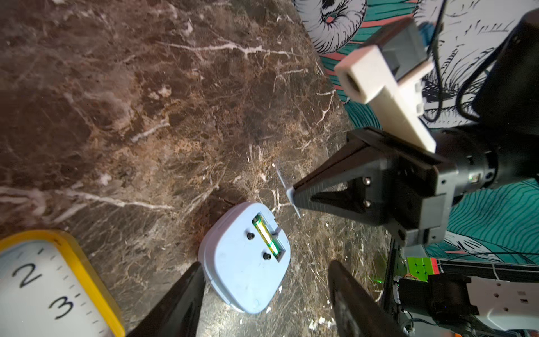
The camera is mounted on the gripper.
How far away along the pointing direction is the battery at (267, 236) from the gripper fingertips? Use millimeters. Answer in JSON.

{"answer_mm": 93}

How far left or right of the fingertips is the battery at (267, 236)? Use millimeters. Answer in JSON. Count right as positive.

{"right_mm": 3}

